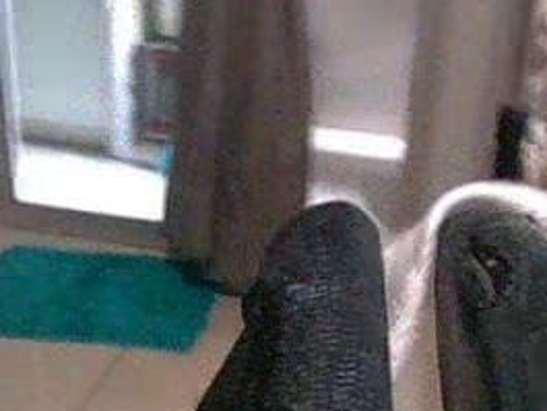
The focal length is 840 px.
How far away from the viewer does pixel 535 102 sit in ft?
2.275

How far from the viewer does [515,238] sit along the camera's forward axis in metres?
0.080

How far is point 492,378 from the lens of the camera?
0.065 m

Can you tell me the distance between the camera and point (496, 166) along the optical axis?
2.266 ft

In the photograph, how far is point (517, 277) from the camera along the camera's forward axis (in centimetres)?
7.4

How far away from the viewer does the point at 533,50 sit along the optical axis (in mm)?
649

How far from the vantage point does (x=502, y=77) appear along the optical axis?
0.682m
